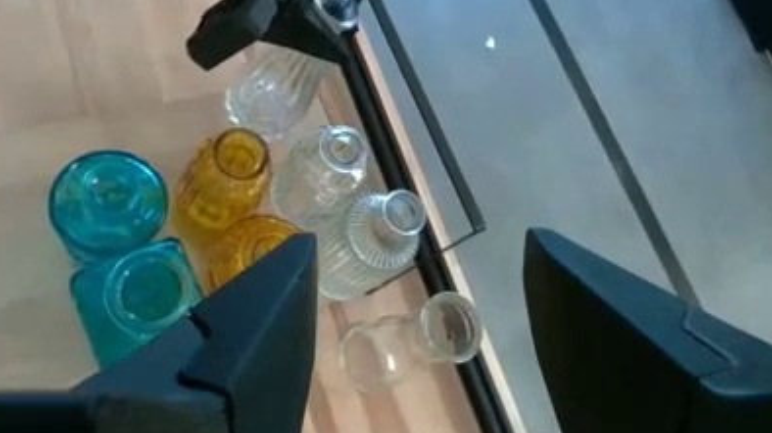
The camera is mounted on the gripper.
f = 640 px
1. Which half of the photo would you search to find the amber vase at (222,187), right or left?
left
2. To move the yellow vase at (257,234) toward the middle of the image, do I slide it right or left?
right
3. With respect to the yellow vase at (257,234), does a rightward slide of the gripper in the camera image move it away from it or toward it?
away from it
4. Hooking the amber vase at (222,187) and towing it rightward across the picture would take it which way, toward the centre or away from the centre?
toward the centre
